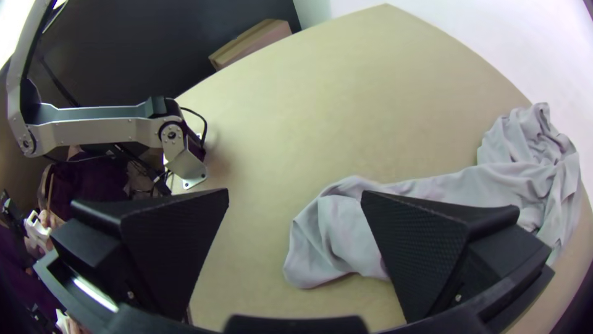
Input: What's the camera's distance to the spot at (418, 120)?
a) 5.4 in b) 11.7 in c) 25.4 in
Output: b) 11.7 in
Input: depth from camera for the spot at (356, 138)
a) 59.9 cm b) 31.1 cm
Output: b) 31.1 cm
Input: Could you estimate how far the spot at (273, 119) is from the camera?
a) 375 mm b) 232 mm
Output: a) 375 mm
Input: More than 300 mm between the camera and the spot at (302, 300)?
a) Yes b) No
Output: b) No
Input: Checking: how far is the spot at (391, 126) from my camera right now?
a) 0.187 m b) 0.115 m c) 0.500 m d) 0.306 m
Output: d) 0.306 m
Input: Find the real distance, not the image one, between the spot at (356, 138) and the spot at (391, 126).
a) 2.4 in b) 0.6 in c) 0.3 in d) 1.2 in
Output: a) 2.4 in
